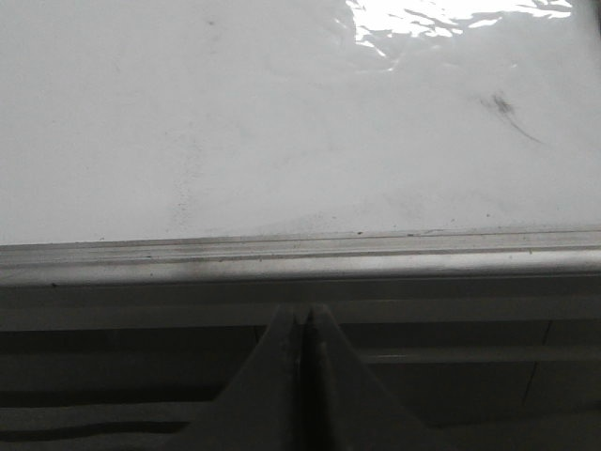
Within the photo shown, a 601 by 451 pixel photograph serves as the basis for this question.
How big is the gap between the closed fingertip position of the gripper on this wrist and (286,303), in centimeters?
9.1

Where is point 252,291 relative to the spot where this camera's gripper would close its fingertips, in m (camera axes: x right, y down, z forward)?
(-0.022, 0.005, 0.091)

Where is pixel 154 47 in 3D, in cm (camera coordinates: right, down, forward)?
(-7.0, -7.6, 22.4)

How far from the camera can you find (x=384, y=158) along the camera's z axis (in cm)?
20.9

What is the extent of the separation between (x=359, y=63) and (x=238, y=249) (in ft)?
0.335

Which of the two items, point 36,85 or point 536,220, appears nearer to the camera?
point 536,220

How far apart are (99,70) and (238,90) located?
0.069 meters

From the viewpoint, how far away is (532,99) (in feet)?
0.674

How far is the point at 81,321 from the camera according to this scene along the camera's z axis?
22.0 centimetres

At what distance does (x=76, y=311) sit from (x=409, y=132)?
0.174 metres

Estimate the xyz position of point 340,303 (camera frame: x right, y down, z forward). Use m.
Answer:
(0.017, 0.043, 0.204)

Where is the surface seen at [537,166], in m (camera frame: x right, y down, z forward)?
(0.102, -0.017, 0.202)

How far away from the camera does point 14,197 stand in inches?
8.73

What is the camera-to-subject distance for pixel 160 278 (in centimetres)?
21.0

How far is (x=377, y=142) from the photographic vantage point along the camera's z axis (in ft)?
0.688

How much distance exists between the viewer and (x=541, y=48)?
8.18 inches

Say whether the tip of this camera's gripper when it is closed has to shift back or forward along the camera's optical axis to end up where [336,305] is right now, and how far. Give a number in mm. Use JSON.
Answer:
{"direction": "forward", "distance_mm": 89}

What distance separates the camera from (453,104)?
0.209 m

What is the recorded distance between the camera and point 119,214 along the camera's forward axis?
217 mm

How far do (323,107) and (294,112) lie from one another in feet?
0.045

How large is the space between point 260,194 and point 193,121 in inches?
1.86

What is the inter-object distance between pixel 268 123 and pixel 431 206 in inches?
3.27

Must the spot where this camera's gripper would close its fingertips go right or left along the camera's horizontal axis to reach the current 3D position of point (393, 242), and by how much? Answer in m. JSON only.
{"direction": "right", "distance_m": 0.041}

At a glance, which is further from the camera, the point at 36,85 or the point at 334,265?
the point at 36,85
